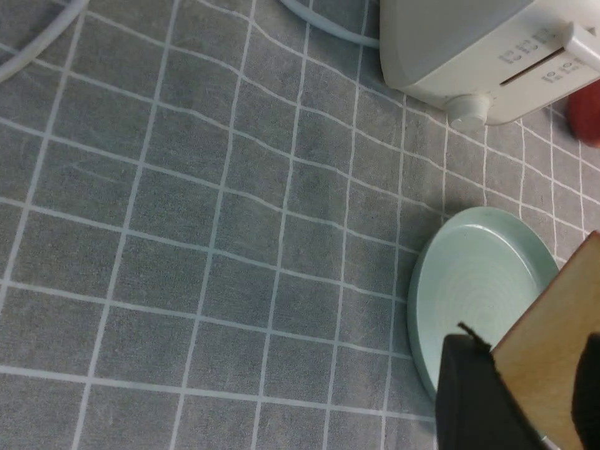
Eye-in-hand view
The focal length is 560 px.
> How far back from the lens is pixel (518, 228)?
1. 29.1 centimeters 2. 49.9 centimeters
2
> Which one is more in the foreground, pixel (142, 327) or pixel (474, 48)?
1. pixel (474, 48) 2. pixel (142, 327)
2
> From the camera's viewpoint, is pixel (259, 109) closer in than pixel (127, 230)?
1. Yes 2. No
2
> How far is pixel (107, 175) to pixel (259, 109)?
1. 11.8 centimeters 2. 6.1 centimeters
1
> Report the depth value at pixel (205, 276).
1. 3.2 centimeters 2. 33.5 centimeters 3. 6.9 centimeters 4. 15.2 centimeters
2
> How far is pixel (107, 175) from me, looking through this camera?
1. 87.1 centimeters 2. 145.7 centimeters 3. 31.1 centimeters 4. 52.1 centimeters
3
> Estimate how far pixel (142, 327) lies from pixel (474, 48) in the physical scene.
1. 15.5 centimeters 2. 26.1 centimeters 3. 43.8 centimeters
2
